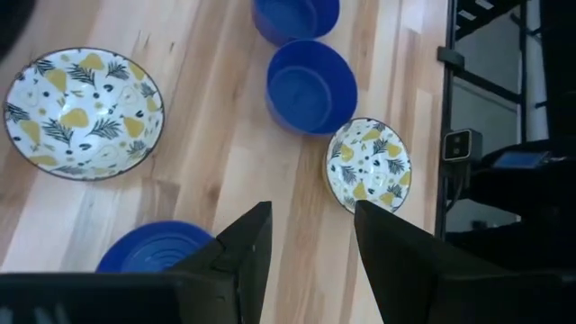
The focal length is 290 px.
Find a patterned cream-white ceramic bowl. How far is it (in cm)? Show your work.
Pixel: (85, 106)
Endpoints: (84, 48), (84, 179)
Apparent size = 179 - 48 = 131 px
Real size ≈ 12.0 cm
Distance = focal length × real size / apparent size = 290 × 12.0 / 131 = 26.6 cm
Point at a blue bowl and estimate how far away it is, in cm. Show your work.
Pixel: (312, 90)
Endpoints: (311, 40), (311, 134)
Apparent size = 134 - 40 = 94 px
Real size ≈ 11.8 cm
Distance = focal length × real size / apparent size = 290 × 11.8 / 94 = 36.4 cm
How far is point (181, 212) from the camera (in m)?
0.323
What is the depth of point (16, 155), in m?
0.280
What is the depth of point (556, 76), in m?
1.986
